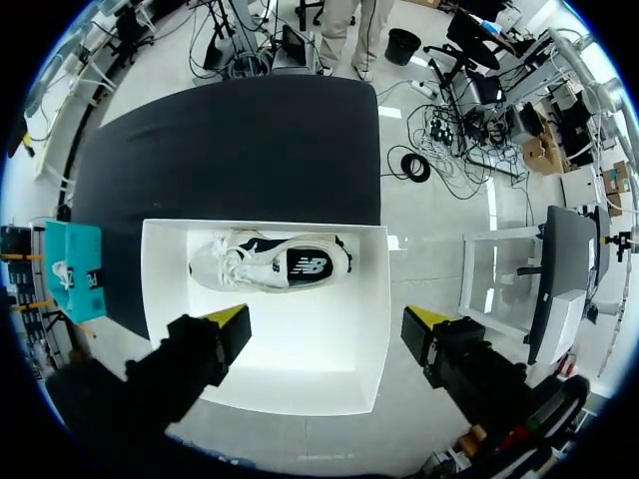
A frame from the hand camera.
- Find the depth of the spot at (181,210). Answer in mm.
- Maybe 384 mm.
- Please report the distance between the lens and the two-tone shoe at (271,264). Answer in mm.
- That's 295 mm.
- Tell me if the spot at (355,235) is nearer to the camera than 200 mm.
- no
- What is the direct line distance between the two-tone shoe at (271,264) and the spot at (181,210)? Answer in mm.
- Looks like 275 mm.
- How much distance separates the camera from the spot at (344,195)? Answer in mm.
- It's about 403 mm away.
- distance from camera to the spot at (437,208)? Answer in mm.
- It's 1206 mm away.
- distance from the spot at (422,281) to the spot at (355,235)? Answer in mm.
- Roughly 994 mm.
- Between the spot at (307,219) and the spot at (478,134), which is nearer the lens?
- The spot at (307,219) is nearer.
